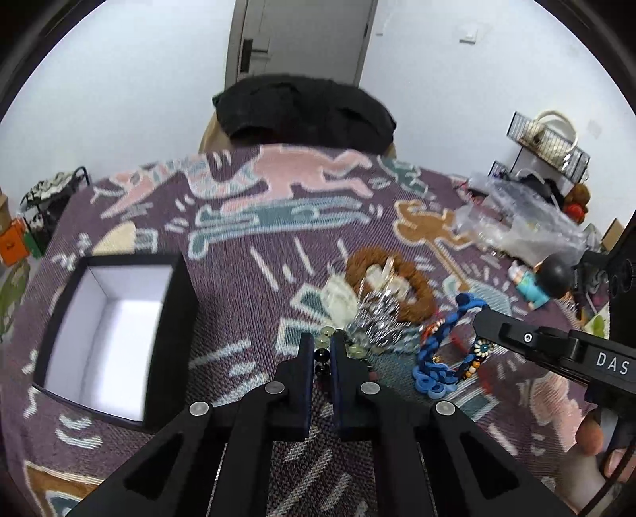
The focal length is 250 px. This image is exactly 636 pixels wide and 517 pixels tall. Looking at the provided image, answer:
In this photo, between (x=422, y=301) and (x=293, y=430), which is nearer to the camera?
(x=293, y=430)

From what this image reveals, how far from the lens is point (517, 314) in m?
0.242

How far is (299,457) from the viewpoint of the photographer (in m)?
0.124

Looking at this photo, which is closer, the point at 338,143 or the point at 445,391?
the point at 445,391

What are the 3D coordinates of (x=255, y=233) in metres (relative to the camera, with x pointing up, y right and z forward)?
(0.047, -0.071, 0.260)

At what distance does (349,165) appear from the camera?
397 mm

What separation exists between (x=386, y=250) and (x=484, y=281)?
146 mm

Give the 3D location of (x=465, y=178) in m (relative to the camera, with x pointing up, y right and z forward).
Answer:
(0.295, 0.436, 0.598)

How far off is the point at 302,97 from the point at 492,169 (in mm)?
607

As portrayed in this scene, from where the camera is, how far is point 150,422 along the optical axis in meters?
0.080

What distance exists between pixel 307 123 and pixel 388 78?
1026 millimetres

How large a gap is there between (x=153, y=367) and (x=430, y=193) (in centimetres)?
48.8

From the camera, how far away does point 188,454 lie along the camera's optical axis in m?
0.046

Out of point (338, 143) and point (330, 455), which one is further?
point (338, 143)

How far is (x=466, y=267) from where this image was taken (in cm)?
28.5

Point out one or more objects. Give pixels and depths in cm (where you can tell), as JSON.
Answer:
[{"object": "black garment", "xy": [301, 115], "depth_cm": 50.8}, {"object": "wire rack", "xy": [548, 139]}, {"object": "clear plastic bag", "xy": [517, 222]}, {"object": "brown bead ring", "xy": [413, 286]}, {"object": "open black box", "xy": [115, 329], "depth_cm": 15.1}, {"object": "small doll", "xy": [529, 288], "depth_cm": 25.6}]

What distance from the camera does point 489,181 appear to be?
36.1 cm

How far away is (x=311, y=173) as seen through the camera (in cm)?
37.4
